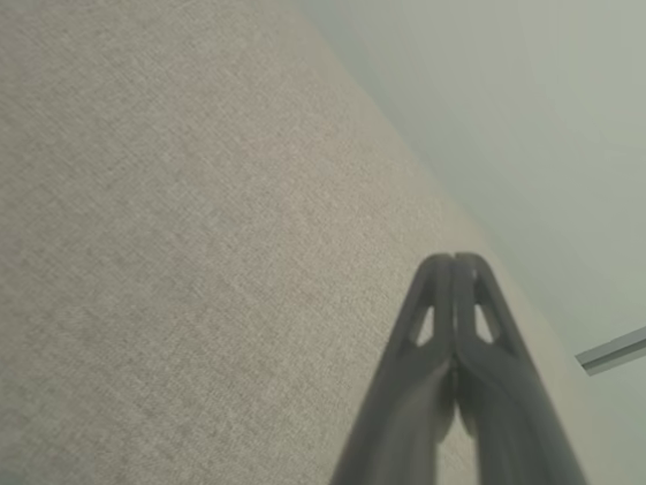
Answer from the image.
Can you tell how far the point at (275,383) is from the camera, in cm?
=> Around 23.0cm.
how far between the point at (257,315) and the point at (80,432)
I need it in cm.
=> Around 7.9cm.
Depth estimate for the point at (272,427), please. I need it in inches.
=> Around 8.6in.
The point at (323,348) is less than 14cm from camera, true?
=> No.
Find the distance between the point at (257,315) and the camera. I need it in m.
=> Around 0.240m.
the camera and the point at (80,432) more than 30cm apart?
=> No.
